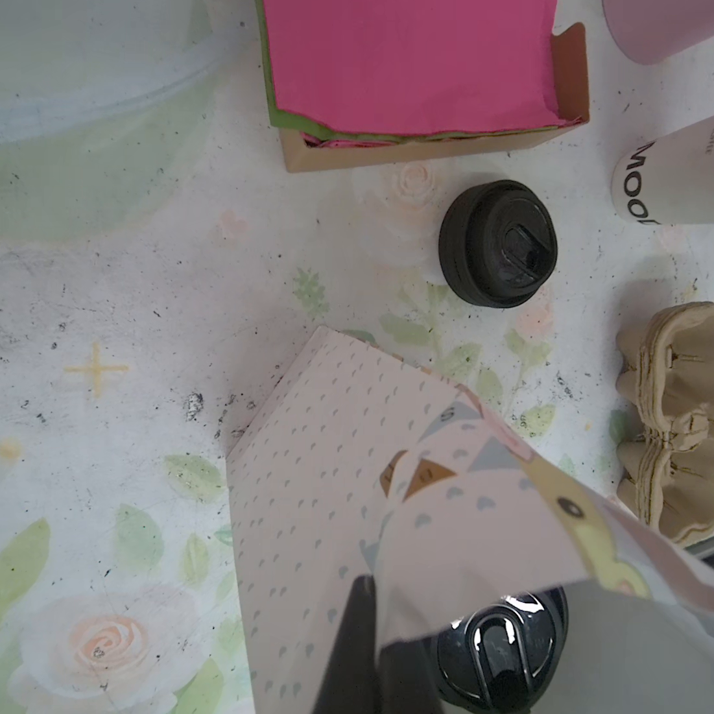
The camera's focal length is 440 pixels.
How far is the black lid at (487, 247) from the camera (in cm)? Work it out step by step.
True size ≈ 8.9 cm
Edges: (440, 260), (553, 230)
Size in pixels = √((553 - 440)² + (260 - 230)²) = 117 px
Depth = focal length · true size / size in pixels = 440 · 8.9 / 117 = 33.5 cm
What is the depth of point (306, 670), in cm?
12.1
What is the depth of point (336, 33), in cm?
24.4
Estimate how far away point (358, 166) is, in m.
0.304
